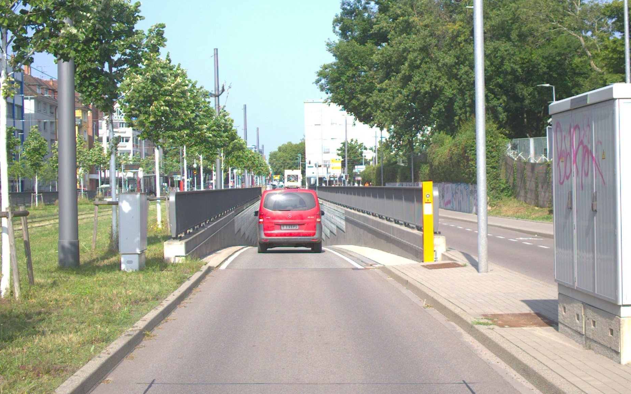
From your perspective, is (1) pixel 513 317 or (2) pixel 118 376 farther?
(1) pixel 513 317

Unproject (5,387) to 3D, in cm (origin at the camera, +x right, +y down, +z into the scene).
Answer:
(-227, 138, 853)

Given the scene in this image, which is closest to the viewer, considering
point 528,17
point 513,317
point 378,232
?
point 513,317

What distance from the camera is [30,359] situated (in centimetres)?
964

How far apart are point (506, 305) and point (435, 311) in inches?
39.1

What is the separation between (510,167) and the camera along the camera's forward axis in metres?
57.9

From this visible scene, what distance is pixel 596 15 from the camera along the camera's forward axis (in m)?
76.5

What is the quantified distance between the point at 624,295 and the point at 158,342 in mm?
4777

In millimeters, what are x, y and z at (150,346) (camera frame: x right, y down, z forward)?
(-1606, 1447, 11368)

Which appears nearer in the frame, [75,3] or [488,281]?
[75,3]

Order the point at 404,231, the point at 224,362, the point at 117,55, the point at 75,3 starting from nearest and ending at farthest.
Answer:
the point at 224,362 → the point at 75,3 → the point at 117,55 → the point at 404,231

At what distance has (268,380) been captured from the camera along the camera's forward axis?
9.26 metres

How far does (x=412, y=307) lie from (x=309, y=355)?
16.5 feet

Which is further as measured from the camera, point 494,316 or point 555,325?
point 494,316

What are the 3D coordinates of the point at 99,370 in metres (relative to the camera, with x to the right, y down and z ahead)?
(-1.69, 1.35, 9.11)

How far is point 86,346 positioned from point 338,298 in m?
6.95

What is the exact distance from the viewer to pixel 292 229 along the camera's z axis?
108 feet

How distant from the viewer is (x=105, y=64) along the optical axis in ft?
81.3

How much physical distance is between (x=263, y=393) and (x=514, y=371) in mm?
2353

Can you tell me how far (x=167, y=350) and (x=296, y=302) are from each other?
545 centimetres

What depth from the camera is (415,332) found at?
41.7 ft

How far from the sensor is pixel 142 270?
20.7 metres

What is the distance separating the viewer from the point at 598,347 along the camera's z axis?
9838 mm
